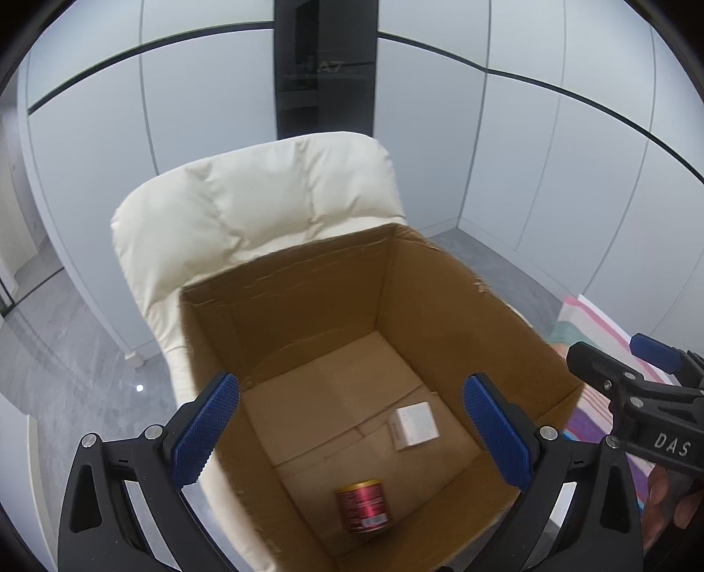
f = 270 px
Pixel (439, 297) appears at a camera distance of 31.8 cm.
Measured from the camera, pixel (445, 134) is 107.0 cm away.
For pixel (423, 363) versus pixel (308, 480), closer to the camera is pixel (308, 480).
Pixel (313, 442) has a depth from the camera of 33.0 cm.
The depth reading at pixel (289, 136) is 72.2 cm.
